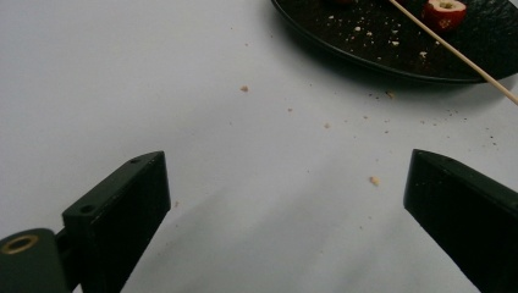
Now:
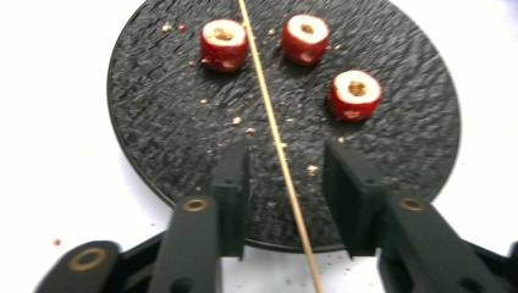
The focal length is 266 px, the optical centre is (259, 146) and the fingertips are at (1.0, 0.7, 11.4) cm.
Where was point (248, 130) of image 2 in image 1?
[367, 33]
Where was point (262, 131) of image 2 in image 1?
[377, 34]
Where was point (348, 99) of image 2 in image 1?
[442, 9]
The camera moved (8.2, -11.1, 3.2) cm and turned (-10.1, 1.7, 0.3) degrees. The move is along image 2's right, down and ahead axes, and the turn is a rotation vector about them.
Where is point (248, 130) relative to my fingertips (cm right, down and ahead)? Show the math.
Match in image 1: (367, 33)
Lens distortion: small
Without the rotation = (367, 33) rotated by (10.1, -1.7, -0.3) degrees = (367, -26)
Disparity in y = -26 - 130 = -156 px
Pixels from centre = -26 - 146 = -172 px
Depth = (focal length * move down - pixels from centre * move ahead) / disparity = (266 * (-11.1) - (-172) * 3.2) / (-156) = (-2952.6 - (-550.4)) / (-156) = -2402.2 / (-156) = 15.4 cm
Right of the camera = (x - centre x) * depth / focal length = (248 - 259) * 15.4 / 266 = -0.6 cm
Down from the camera = (y - centre y) * depth / focal length = (130 - 146) * 15.4 / 266 = -0.9 cm
From the fingertips = (right, down, depth) - fingertips = (-0.6, -0.9, 15.4) - (1.0, 0.7, 11.4) = (-1.6, -1.6, 4.0) cm
Between the fingers? no
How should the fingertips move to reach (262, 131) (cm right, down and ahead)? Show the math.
Match in image 1: (377, 34)
Lens distortion: small
Without the rotation = (377, 34) rotated by (10.1, -1.7, -0.3) degrees = (378, -25)
Disparity in y = -25 - 131 = -156 px
Pixels from centre = -25 - 146 = -171 px
Depth = (focal length * move down - pixels from centre * move ahead) / disparity = (266 * (-11.1) - (-171) * 3.2) / (-156) = (-2952.6 - (-547.2)) / (-156) = -2405.4 / (-156) = 15.4 cm
Right of the camera = (x - centre x) * depth / focal length = (262 - 259) * 15.4 / 266 = 0.2 cm
Down from the camera = (y - centre y) * depth / focal length = (131 - 146) * 15.4 / 266 = -0.9 cm
From the fingertips = (right, down, depth) - fingertips = (0.2, -0.9, 15.4) - (1.0, 0.7, 11.4) = (-0.8, -1.6, 4.0) cm
Between the fingers? no
